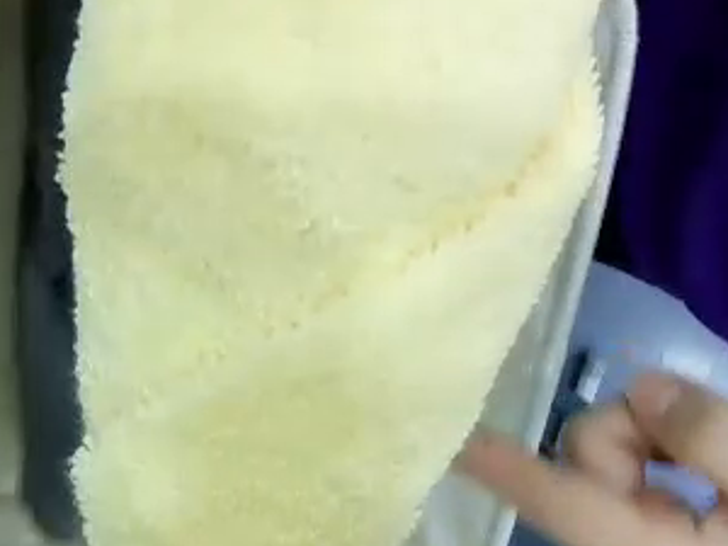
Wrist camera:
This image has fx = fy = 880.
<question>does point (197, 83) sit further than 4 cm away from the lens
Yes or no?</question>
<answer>yes</answer>
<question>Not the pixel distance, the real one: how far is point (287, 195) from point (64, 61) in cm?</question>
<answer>19.0</answer>
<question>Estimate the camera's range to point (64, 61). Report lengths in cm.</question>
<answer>25.6</answer>
